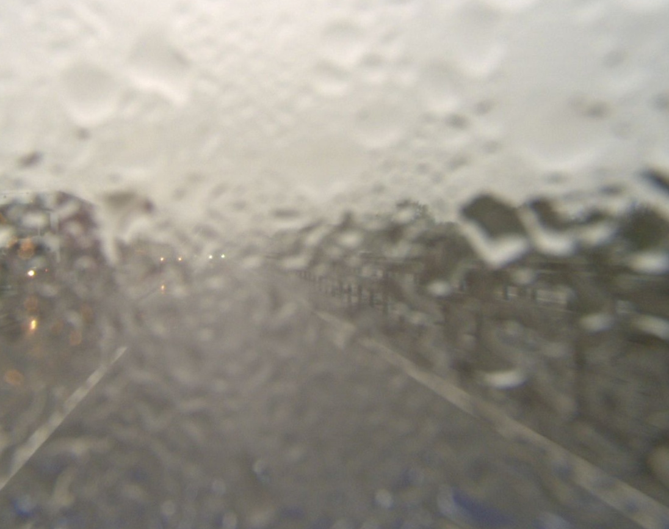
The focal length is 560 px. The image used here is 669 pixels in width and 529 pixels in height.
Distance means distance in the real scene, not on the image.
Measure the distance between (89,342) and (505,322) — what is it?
263 inches

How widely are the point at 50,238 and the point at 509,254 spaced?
49.9 metres

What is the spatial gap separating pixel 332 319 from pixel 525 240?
46.5m

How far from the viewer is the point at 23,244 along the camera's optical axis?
17.1 metres

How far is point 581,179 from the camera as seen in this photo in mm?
2419

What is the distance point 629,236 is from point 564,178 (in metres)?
45.7

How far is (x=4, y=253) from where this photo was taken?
668 inches

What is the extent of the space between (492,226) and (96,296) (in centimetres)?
5333

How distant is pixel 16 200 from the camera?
1742cm

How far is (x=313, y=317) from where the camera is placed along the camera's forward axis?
13.0 meters

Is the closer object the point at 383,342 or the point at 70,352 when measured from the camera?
the point at 70,352

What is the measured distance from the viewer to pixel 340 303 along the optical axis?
1661cm

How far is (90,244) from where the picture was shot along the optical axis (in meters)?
24.9

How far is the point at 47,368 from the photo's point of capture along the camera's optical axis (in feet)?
23.7

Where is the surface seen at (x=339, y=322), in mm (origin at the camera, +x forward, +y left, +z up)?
(12309, 64, -1241)

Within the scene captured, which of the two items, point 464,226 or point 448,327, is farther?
point 464,226

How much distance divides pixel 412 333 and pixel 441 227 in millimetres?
66017

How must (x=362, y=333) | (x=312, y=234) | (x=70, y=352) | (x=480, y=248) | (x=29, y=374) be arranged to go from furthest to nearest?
(x=480, y=248), (x=362, y=333), (x=70, y=352), (x=29, y=374), (x=312, y=234)

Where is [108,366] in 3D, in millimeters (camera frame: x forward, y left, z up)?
(7386, 3240, -1451)

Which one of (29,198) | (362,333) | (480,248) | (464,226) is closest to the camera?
(362,333)

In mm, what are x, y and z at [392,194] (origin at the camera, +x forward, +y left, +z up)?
(2961, -251, 356)

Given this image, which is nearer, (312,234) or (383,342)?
(312,234)

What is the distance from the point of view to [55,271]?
1902 cm
